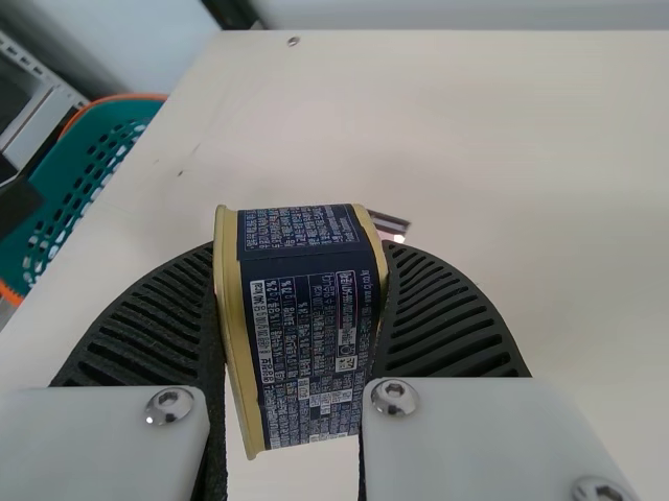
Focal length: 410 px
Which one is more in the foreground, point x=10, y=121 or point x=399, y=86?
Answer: That would be point x=399, y=86.
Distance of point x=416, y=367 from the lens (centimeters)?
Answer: Point x=416, y=367 sits about 7.7 cm away.
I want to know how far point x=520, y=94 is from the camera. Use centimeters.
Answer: Maybe 32.1 cm.
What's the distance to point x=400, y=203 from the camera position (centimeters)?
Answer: 32.7 cm.
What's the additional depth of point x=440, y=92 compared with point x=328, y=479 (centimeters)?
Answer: Point x=440, y=92 is 9.6 cm farther back.
